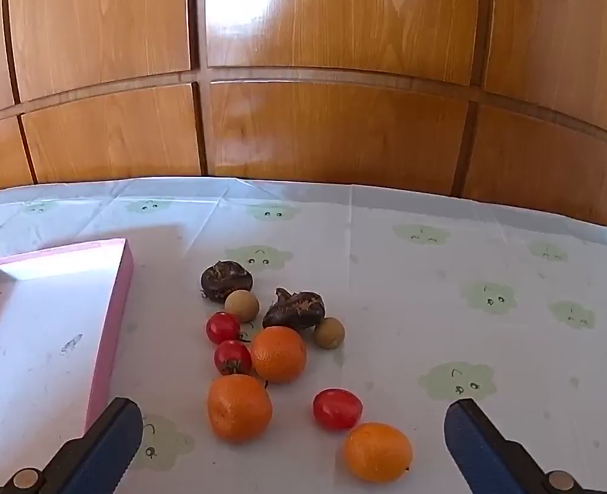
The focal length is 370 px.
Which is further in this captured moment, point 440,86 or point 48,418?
point 440,86

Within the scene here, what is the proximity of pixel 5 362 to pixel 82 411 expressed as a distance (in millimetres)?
105

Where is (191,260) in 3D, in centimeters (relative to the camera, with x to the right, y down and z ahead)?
(-11.4, 1.3, 36.4)

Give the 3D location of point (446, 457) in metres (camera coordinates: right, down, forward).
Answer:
(0.094, 0.132, 0.197)

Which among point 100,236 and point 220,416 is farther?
point 100,236

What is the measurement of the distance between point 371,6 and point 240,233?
34.0 cm

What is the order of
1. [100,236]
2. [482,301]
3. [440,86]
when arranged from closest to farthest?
[482,301]
[100,236]
[440,86]

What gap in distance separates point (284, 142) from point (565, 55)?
0.448 metres

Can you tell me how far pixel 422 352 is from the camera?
275mm

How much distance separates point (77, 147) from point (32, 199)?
0.119m

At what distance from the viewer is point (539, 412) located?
22.1cm

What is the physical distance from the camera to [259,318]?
0.302 m

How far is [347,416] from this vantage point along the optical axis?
0.682ft

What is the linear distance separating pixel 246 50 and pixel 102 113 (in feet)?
0.845

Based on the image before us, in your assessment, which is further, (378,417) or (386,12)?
(386,12)

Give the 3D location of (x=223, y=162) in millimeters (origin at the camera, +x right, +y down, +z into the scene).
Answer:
(-122, -131, 550)

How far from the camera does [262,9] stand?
419 millimetres

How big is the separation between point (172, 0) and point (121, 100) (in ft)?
0.587

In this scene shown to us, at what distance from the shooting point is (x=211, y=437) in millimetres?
206

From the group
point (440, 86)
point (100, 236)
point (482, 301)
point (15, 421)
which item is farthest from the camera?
point (440, 86)

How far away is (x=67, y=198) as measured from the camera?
1.617ft

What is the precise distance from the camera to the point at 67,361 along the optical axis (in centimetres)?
24.0

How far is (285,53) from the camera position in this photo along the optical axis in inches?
17.74
